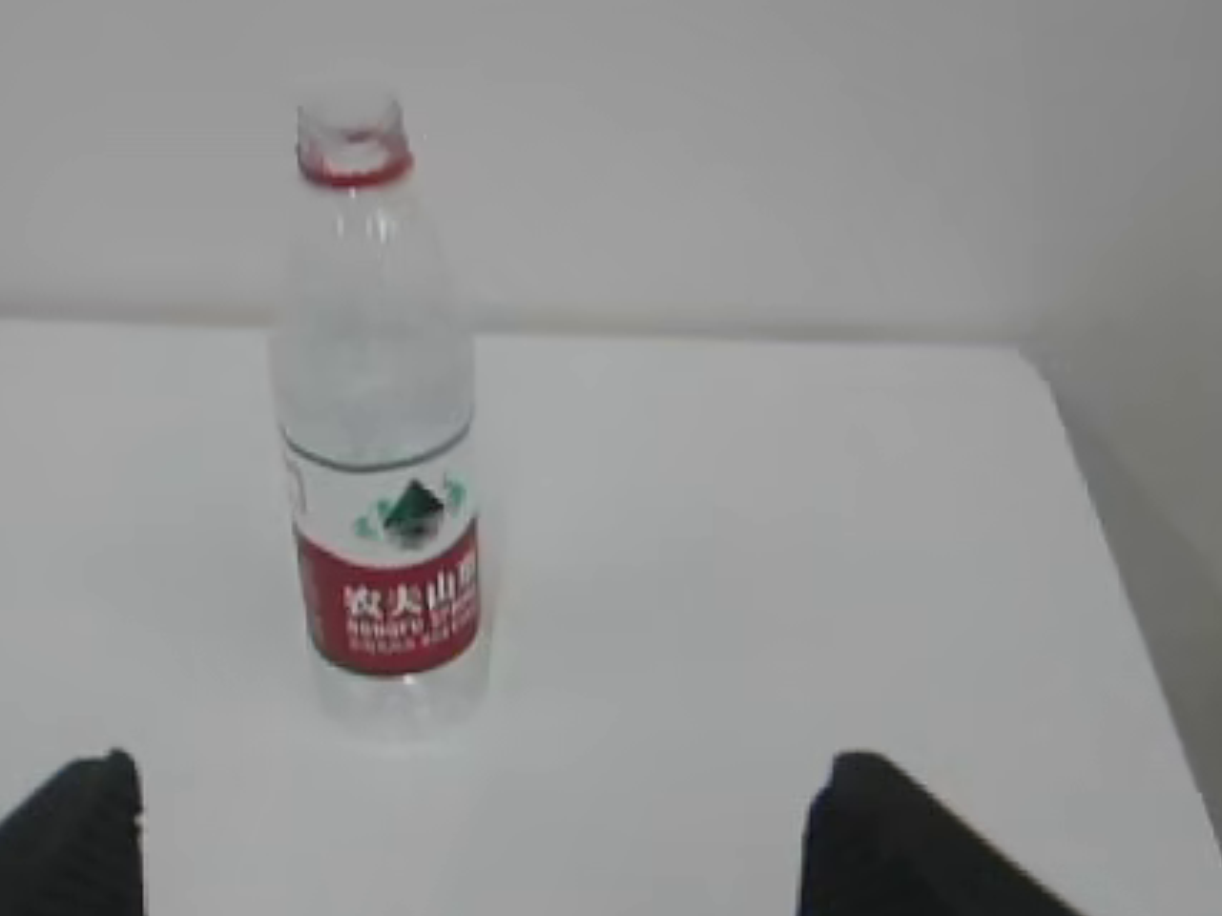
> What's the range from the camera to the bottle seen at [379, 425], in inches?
16.5 inches
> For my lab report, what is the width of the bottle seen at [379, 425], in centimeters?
6.1 centimeters
